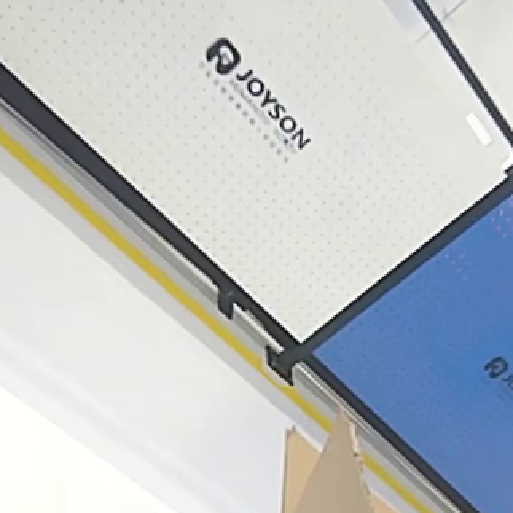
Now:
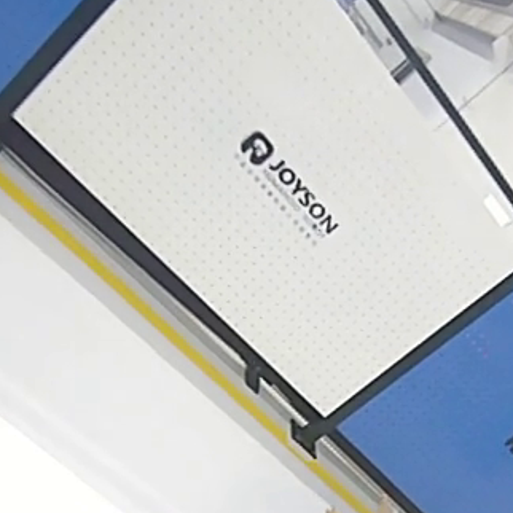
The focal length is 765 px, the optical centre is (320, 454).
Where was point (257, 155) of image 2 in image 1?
[223, 63]
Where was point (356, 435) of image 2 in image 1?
[332, 361]
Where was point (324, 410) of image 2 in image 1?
[299, 335]
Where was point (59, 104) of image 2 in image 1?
[9, 9]
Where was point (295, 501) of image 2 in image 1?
[264, 422]
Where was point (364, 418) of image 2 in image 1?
[340, 343]
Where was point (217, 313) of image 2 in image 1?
[187, 236]
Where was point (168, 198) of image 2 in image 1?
[131, 113]
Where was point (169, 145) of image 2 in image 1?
[130, 55]
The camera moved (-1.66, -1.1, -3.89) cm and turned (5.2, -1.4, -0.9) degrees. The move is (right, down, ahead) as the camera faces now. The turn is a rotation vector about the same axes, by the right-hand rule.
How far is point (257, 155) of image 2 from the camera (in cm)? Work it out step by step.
Match in image 1: (223, 63)
Lens distortion: too large to triangulate
Depth: about 234.9 cm
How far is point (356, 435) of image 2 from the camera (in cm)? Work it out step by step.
Match in image 1: (332, 361)
Lens distortion: small
Without the rotation = (332, 361) rotated by (-5.2, 1.4, 0.9) degrees = (351, 431)
Parallax in x = 351 - 356 = -5 px, too small to triangulate
Depth: about 293.9 cm
